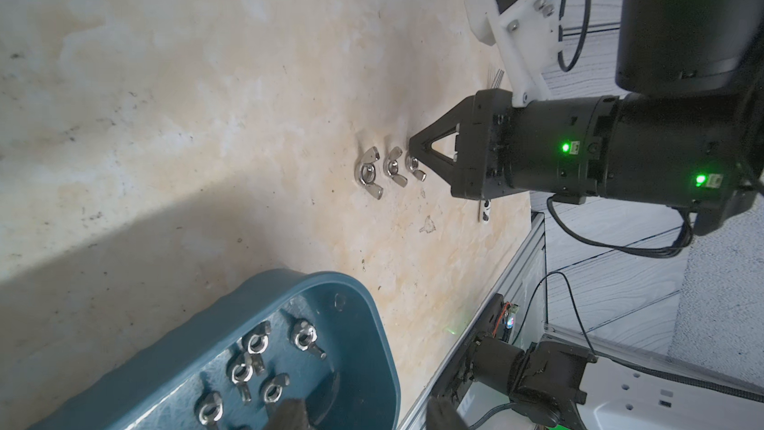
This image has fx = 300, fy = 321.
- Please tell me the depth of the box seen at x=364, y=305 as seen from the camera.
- Around 18.7 cm.
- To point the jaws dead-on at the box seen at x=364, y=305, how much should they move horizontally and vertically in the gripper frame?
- Right by 0.6 cm; down by 3.5 cm.
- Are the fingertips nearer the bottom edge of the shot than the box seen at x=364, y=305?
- Yes.
